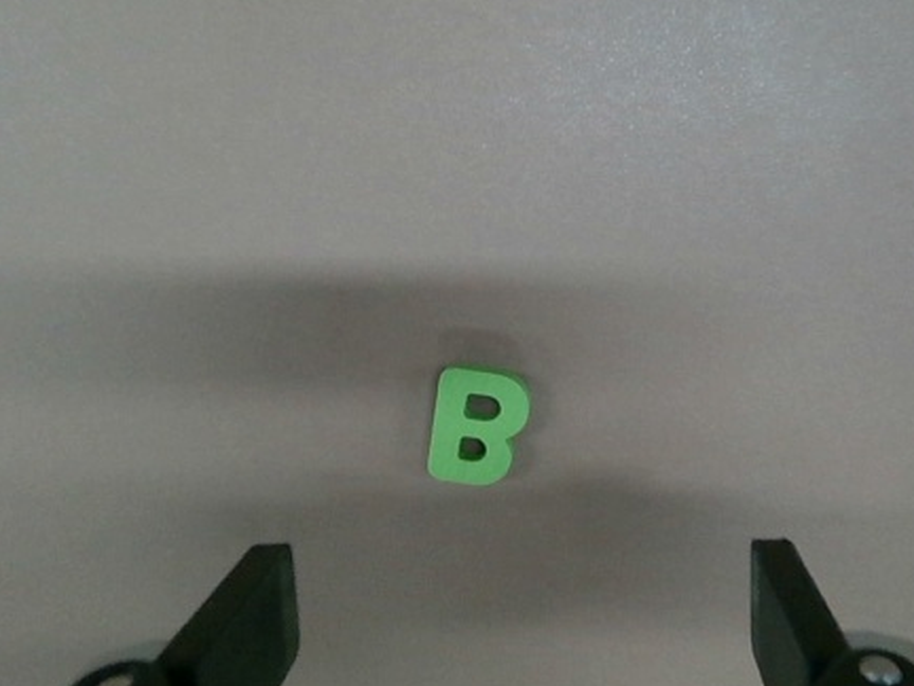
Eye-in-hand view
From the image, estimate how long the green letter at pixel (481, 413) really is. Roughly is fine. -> 31 mm
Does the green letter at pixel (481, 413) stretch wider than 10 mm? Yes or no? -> yes
